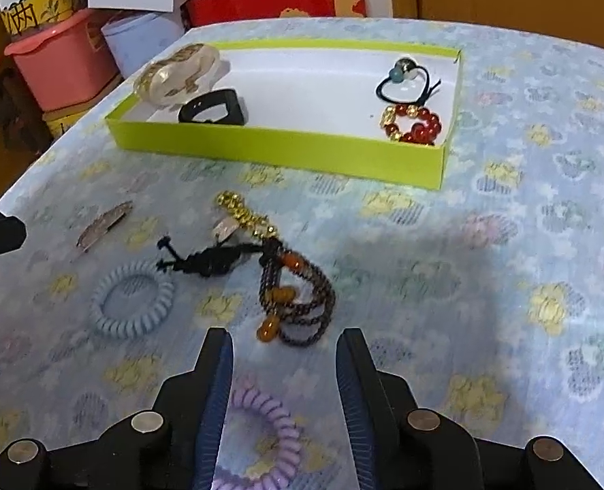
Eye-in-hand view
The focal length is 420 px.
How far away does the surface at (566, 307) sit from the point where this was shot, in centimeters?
18.2 cm.
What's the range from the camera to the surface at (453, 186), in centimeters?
25.1 cm.
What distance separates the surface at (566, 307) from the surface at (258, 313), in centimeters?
15.9 cm.
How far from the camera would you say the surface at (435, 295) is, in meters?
0.201 m.
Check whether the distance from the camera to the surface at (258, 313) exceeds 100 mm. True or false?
True.
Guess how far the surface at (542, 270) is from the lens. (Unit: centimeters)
19.9 cm.
